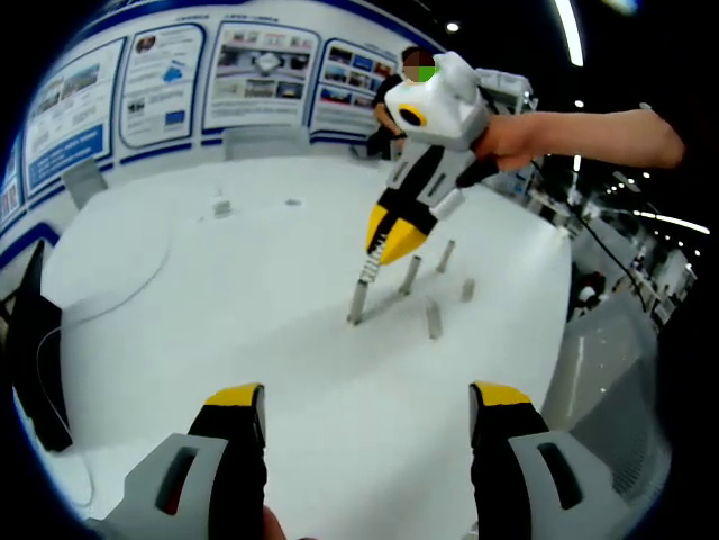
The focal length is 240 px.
the spot at pixel [566, 275] camera range: 572 millimeters
spatial distance the spot at pixel [566, 275] to the spot at pixel [361, 453]: 801 millimeters
the spot at pixel [266, 183] camera distance: 609 millimeters
range to the spot at pixel [481, 161]: 184 millimeters
Euclidean distance the spot at pixel [422, 194] to the spot at pixel [212, 232]: 360 millimeters
estimated 3D distance, the spot at pixel [481, 161] to the spot at pixel [266, 183]: 595 millimeters
